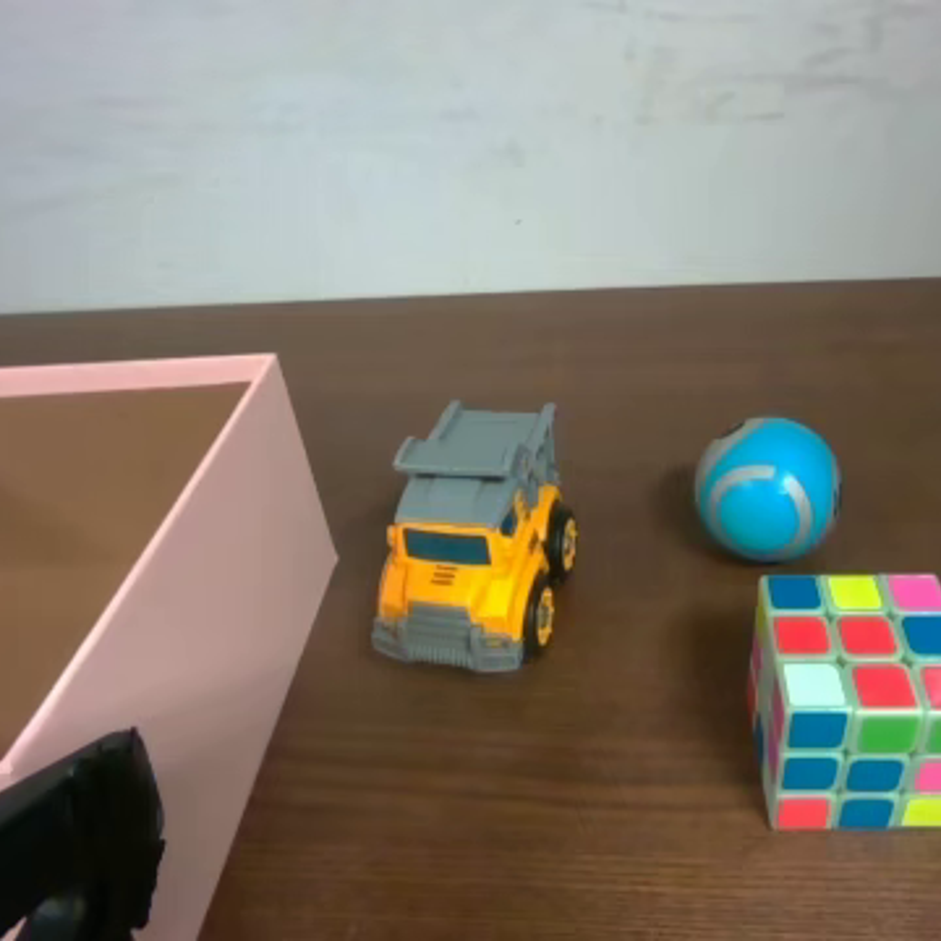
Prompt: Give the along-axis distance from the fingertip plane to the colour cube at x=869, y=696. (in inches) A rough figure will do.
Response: 5 in

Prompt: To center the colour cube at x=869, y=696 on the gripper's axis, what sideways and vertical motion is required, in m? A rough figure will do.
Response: right 0.08 m / down 0.08 m

